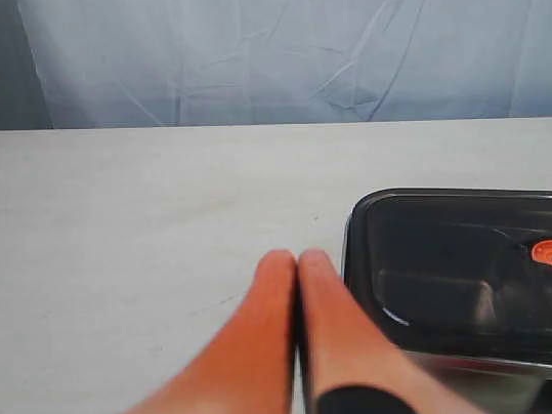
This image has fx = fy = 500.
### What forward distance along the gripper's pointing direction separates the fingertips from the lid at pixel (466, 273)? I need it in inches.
7

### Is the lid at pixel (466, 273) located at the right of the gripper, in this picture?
Yes.

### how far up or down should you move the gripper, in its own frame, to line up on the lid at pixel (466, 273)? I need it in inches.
4 down

